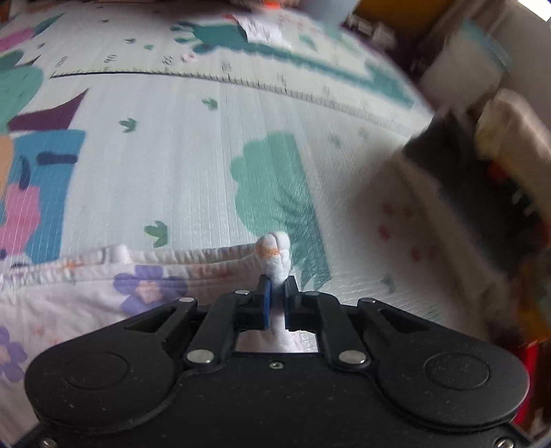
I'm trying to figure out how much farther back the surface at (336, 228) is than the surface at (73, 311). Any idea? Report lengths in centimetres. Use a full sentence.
Along the optical axis, the surface at (336, 228) is offset behind the surface at (73, 311) by 13.1cm.
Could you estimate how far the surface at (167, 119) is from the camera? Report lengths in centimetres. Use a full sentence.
From the lens, the surface at (167, 119) is about 25.4cm away.
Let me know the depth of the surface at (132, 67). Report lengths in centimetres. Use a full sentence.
The camera sees the surface at (132, 67) at a depth of 27.6cm.
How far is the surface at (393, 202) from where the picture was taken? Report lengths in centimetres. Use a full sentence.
Relative to the camera, the surface at (393, 202) sits at a depth of 33.5cm.
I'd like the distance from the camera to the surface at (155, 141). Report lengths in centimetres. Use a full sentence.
From where the picture was taken, the surface at (155, 141) is about 23.5cm away.
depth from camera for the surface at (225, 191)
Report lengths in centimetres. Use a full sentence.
The distance between the lens and the surface at (225, 191) is 24.0cm.
